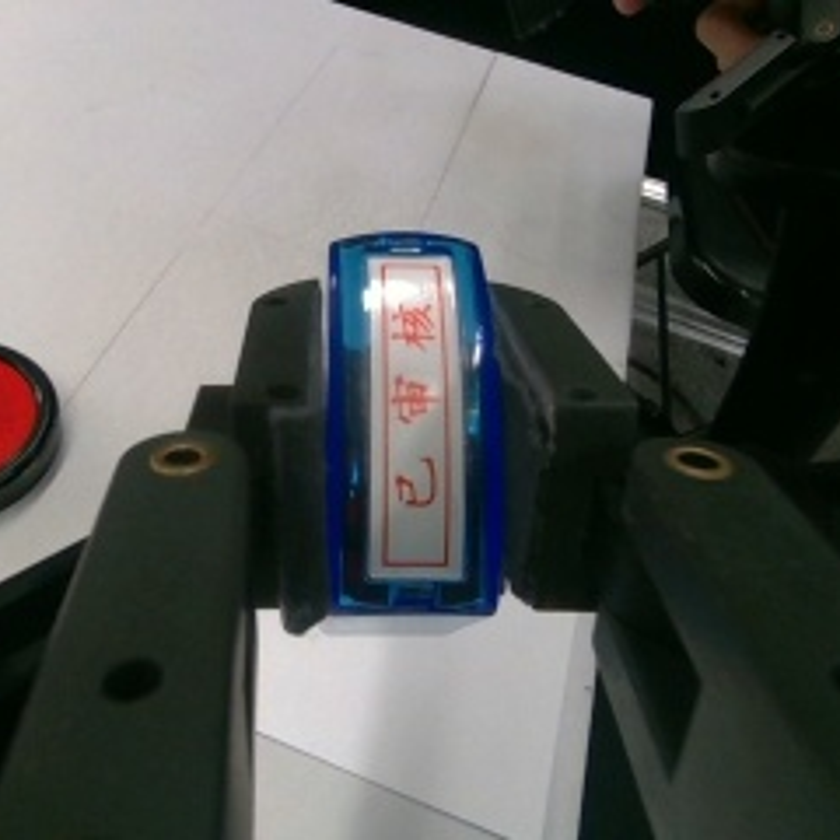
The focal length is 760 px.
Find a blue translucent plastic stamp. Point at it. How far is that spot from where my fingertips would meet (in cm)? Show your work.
Where the fingertips would meet: at (380, 387), depth: about 10.8 cm
Blue translucent plastic stamp: at (414, 491), depth: about 9.8 cm
Ahead = object depth - fingertip depth = 9.8 - 10.8 = -1.0 cm
Right of the fingertips: about 0.4 cm
Down from the fingertips: about 1.4 cm
Distance = sqrt(ahead^2 + right^2 + down^2) = sqrt((-1.0)^2 + 0.4^2 + 1.4^2) = 1.8 cm
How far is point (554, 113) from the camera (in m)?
0.460
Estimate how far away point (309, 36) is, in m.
0.467
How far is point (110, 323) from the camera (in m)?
0.298
